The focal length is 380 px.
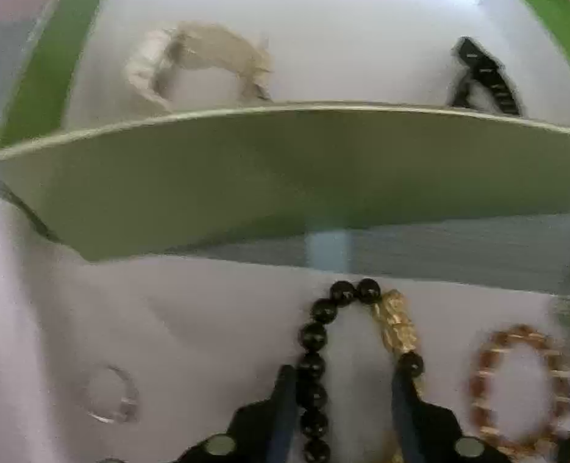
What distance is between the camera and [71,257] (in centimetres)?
12.4

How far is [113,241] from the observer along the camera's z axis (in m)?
0.113

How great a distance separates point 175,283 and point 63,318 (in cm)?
4.5

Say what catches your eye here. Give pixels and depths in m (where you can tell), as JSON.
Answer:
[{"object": "green box", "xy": [331, 181], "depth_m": 0.104}, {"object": "plain ring", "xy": [111, 394]}, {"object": "black watch", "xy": [484, 77], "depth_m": 0.181}, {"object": "cream watch", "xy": [197, 58], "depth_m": 0.154}]

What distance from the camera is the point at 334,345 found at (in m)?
0.123

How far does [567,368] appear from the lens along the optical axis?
0.415 ft

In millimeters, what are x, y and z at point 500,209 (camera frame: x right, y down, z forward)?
(93, -12, 144)

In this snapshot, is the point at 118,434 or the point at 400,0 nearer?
the point at 118,434

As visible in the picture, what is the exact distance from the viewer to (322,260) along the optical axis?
0.443ft

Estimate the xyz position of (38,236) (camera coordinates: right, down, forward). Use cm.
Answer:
(-9.7, -0.2, 12.3)

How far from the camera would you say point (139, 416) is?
10.6 centimetres

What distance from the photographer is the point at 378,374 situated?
0.120 metres

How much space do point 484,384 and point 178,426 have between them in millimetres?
114

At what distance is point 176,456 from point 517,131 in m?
0.142

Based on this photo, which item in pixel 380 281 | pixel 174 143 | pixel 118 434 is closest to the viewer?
pixel 174 143

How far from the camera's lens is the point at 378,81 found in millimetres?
177

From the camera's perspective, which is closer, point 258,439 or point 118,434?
point 258,439

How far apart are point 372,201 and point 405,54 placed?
122 millimetres
